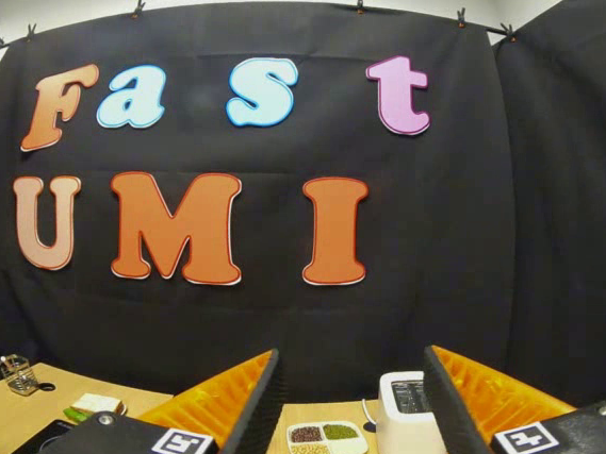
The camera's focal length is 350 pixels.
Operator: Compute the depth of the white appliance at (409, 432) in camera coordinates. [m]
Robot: Around 0.441 m.
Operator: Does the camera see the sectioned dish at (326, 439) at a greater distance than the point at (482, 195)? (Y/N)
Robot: N.
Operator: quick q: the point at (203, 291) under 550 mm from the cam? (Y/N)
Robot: N.
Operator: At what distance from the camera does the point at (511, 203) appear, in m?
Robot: Approximately 0.876 m.
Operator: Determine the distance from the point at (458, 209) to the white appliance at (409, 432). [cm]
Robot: It comes to 67.6 cm.
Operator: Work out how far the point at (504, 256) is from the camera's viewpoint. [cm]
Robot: Roughly 85.9 cm.
